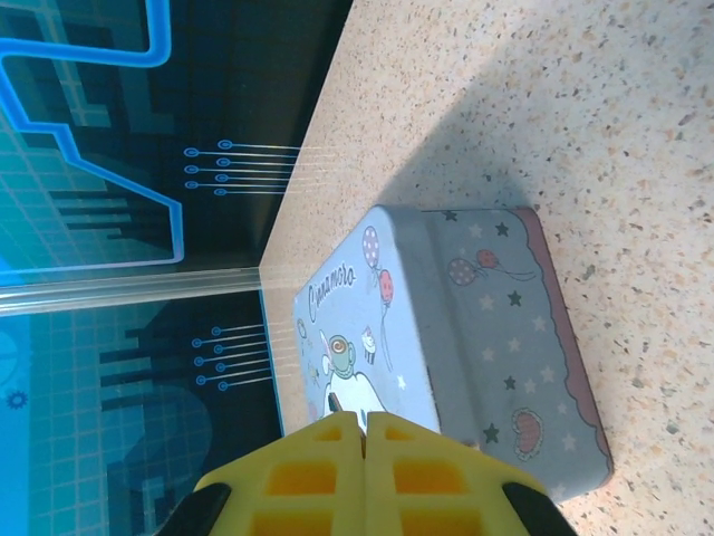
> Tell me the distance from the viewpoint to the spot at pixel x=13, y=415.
72.5 cm
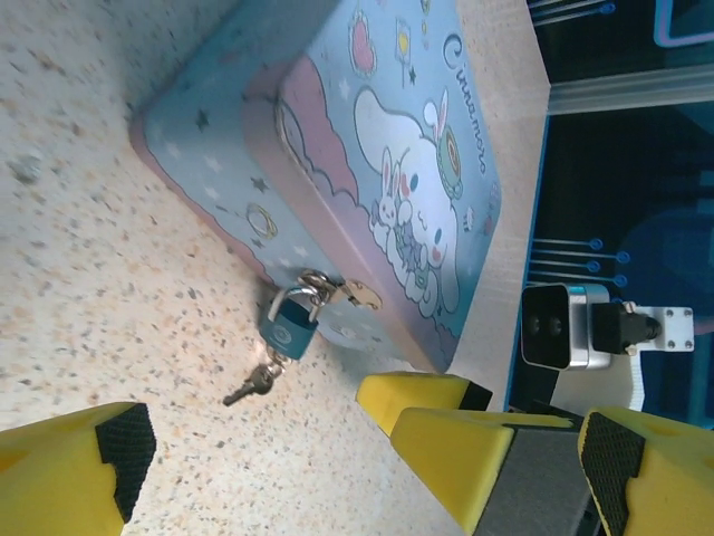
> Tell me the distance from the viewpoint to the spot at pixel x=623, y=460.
7.9 cm
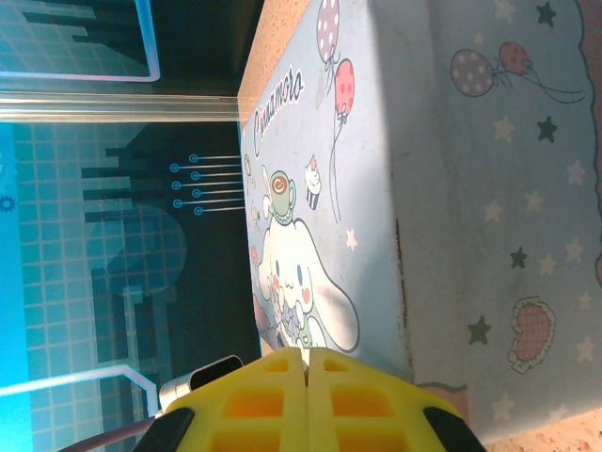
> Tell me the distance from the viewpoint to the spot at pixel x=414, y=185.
7.6 cm
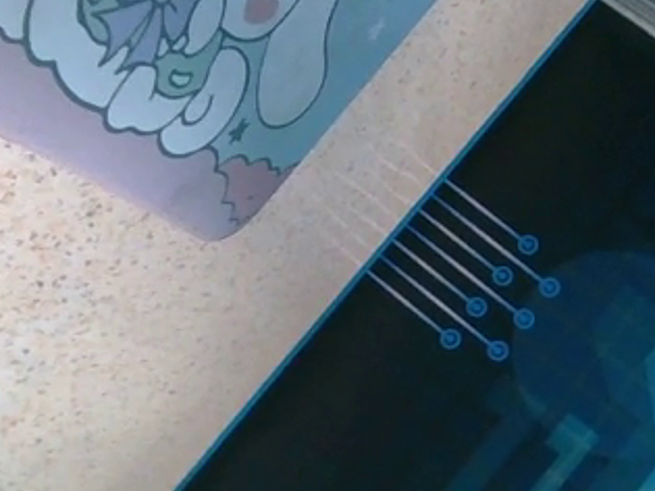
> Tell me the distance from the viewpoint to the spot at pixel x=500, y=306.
71.3 cm
